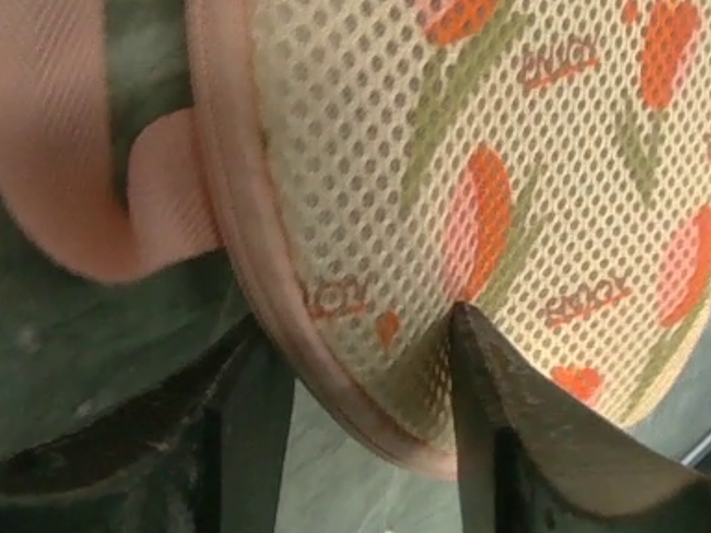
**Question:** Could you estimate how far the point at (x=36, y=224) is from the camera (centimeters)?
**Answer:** 12.3 centimeters

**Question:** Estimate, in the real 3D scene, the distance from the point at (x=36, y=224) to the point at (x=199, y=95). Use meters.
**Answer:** 0.034 meters

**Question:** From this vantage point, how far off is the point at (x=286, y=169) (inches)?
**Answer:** 4.4 inches

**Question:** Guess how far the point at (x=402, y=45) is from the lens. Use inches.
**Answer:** 4.5 inches

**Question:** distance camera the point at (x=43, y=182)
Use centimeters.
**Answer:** 12.1 centimeters

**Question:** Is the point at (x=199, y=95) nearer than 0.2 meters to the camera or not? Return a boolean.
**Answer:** true

